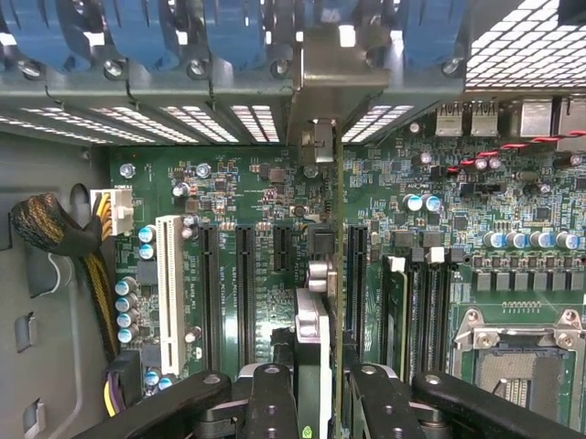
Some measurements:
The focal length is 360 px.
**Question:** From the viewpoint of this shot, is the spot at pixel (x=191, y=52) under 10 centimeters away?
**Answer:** Yes

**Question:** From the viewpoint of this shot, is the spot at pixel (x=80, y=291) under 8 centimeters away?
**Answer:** No

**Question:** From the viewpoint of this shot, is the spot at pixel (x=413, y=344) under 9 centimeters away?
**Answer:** No

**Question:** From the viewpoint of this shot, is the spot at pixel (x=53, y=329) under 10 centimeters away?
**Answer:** No

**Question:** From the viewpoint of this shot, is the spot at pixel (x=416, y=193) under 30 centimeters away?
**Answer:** Yes

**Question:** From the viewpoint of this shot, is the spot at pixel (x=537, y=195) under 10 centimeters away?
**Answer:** No

